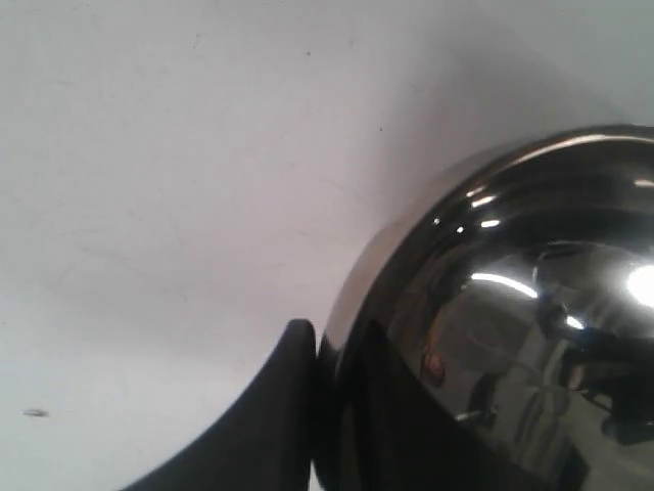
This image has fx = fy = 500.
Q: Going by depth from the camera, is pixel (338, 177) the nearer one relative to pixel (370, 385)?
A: nope
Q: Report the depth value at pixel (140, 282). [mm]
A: 138mm
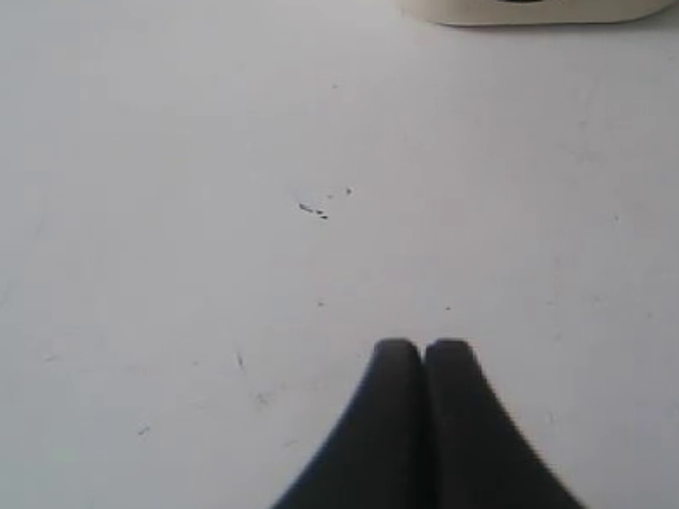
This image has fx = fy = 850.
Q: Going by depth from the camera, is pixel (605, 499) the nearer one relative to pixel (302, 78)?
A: yep
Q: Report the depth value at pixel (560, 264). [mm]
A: 292mm
